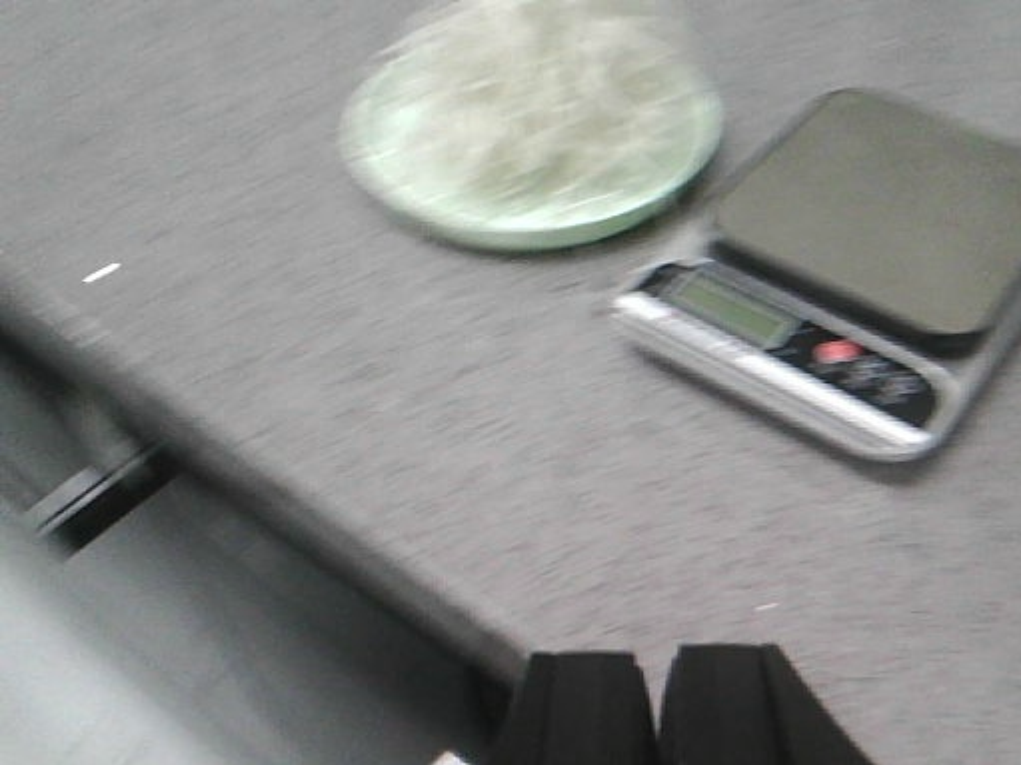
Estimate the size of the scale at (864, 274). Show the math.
Physical span ≈ 14.5 cm
Opposite edges: (737, 174), (999, 361)
Apparent span = sqrt((999 - 737)^2 + (361 - 174)^2) = 322 px
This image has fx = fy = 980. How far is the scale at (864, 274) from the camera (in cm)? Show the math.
Depth = focal length * physical span / apparent span = 980 * 14.5 / 322 = 44.1 cm
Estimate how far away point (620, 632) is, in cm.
34.6
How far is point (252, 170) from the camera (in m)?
0.51
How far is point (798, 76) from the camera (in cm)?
58.7
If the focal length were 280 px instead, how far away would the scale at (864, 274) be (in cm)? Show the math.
Depth = focal length * physical span / apparent span = 280 * 14.5 / 322 = 12.6 cm
